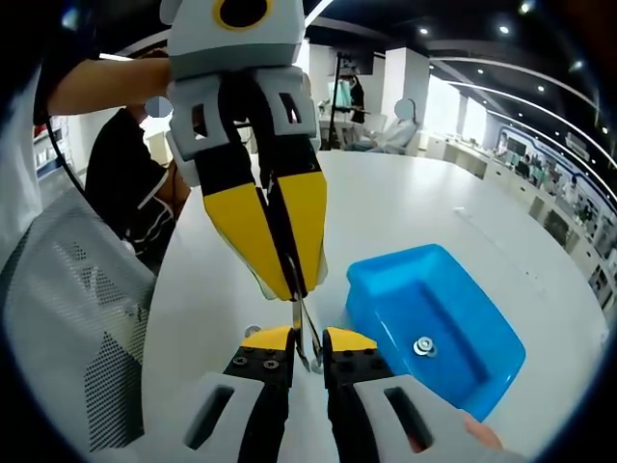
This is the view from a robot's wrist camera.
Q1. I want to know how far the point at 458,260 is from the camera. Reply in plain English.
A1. The point at 458,260 appears at a camera distance of 25.2 centimetres.

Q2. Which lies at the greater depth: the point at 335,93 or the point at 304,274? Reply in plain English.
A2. Of the point at 335,93 and the point at 304,274, the camera is farther from the point at 335,93.

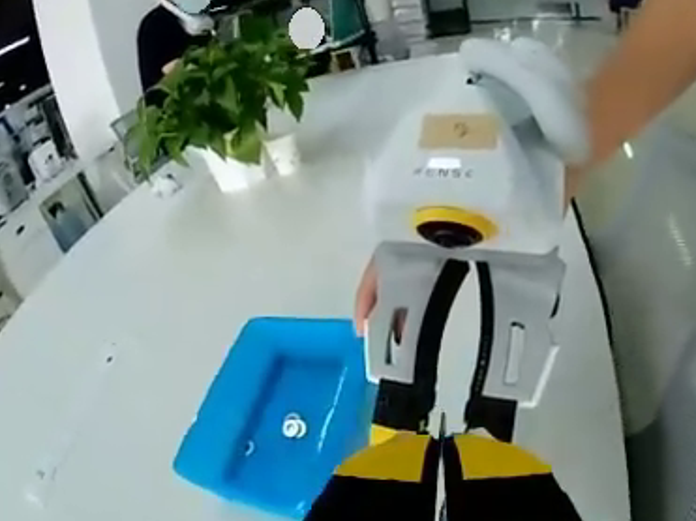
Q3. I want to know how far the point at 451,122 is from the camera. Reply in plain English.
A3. The point at 451,122 appears at a camera distance of 11.8 centimetres.

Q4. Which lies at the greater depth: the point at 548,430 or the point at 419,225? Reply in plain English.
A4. Of the point at 548,430 and the point at 419,225, the camera is farther from the point at 548,430.

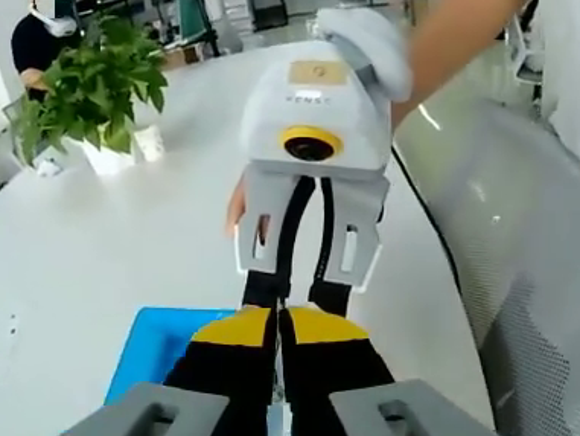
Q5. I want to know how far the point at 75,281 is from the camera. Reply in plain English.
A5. The point at 75,281 appears at a camera distance of 40.9 centimetres.

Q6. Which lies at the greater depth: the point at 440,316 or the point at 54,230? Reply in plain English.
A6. Of the point at 440,316 and the point at 54,230, the camera is farther from the point at 54,230.

